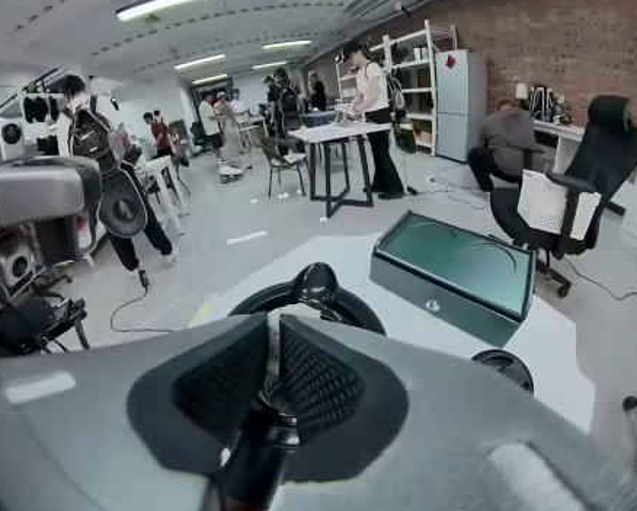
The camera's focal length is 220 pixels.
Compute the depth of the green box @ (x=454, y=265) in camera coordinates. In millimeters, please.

315 millimeters

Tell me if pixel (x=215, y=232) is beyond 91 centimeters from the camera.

yep

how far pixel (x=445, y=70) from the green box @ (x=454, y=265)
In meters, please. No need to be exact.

3.36 meters

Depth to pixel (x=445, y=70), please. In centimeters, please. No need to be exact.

215 centimeters

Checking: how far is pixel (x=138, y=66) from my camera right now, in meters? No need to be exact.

2.70 meters

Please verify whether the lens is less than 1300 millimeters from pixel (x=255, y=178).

nope

